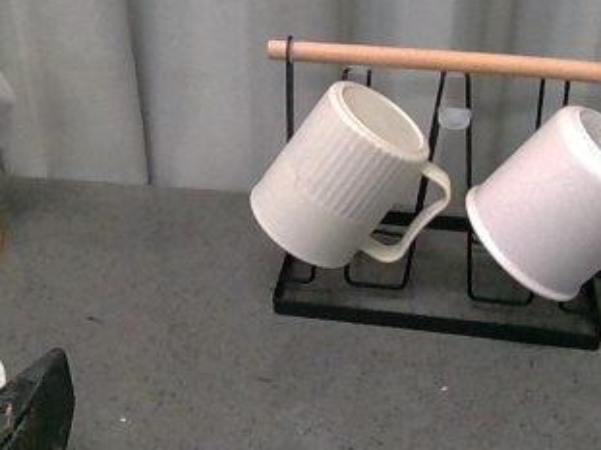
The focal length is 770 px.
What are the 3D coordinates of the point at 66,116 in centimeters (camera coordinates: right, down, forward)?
(-20.3, -9.4, 66.8)

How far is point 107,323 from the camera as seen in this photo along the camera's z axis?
0.54m

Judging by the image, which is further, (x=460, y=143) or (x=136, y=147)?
(x=136, y=147)

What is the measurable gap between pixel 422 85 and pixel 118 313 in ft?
0.88

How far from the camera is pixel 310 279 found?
0.57m

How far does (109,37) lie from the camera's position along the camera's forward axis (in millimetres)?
619

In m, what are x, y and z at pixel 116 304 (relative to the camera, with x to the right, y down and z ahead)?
(-0.132, 0.057, 0.558)

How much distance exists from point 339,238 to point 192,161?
9.71 inches

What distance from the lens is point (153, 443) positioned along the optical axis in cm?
45.1

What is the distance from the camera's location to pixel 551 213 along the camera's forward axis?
44.0cm

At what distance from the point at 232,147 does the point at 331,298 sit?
0.18 metres

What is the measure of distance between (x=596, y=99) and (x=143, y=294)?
0.35 metres

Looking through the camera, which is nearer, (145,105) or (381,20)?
(381,20)

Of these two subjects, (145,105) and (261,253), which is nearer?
(261,253)

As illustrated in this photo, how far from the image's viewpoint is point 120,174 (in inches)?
27.56

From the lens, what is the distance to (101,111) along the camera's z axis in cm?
66.0

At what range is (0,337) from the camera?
0.53 metres

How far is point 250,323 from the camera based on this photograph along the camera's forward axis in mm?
540

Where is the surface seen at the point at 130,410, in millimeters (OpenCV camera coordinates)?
(-103, 112, 471)

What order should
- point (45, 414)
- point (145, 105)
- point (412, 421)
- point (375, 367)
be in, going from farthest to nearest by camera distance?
1. point (145, 105)
2. point (375, 367)
3. point (412, 421)
4. point (45, 414)

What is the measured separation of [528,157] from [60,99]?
40.2 cm

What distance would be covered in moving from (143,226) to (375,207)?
0.24m

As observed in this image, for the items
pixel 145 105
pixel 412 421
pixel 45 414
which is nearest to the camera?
pixel 45 414
